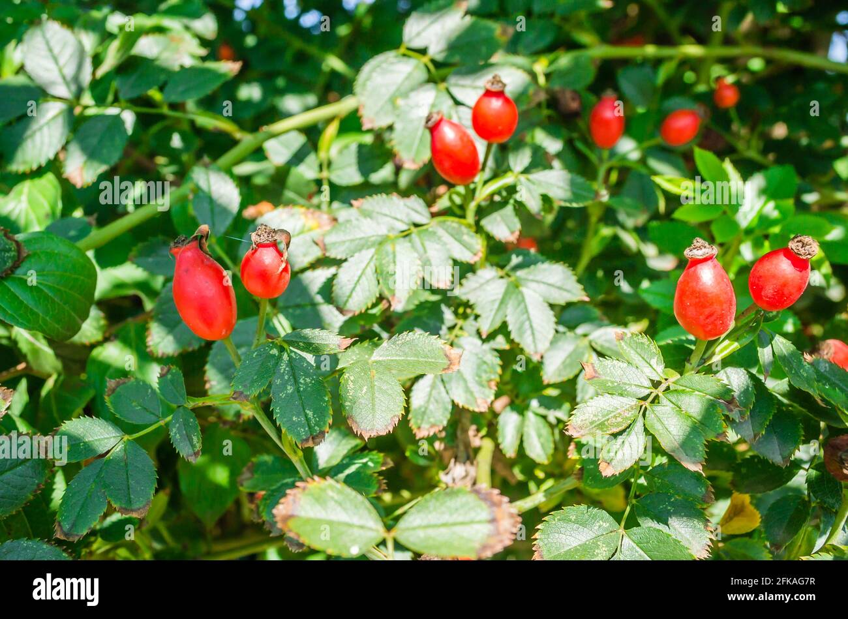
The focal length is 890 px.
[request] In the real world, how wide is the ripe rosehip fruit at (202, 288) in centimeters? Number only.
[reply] 1.2
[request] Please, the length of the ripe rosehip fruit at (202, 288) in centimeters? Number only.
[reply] 2.3
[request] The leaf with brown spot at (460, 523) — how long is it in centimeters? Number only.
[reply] 2.5
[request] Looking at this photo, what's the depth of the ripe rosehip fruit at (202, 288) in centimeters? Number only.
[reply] 19.0
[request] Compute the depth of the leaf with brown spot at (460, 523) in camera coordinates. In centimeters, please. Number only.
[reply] 17.1
